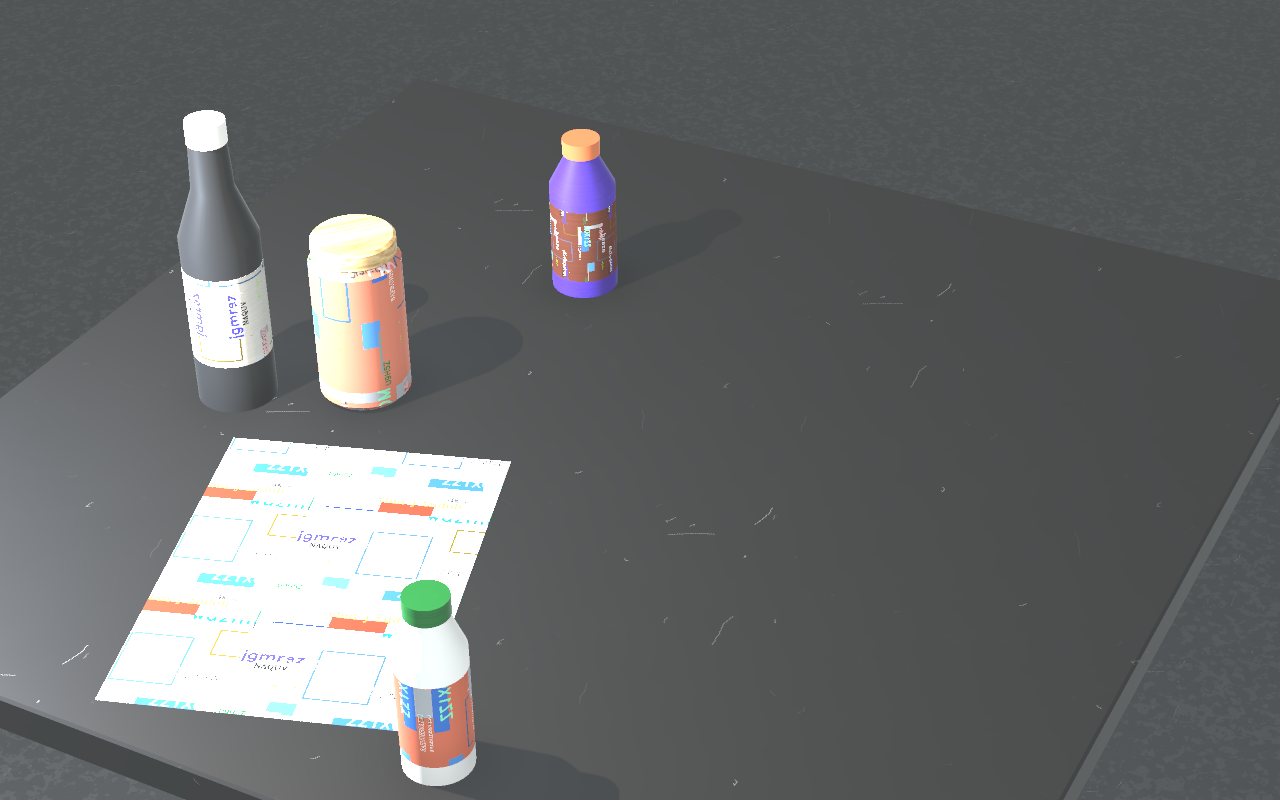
**Tell me: the jar near (359, 312) or the bottle near (433, 688), which is nearer the camera?
[A] the bottle
[B] the jar**
A

**Which is the more faraway one, the spot at pixel (1254, 418) or the spot at pixel (377, 719)?
[A] the spot at pixel (1254, 418)
[B] the spot at pixel (377, 719)**
A

**From the camera's point of view, how much farther is the spot at pixel (128, 787) than the spot at pixel (272, 466)?
[A] 83cm
[B] 27cm
[C] 143cm
[D] 48cm**
A

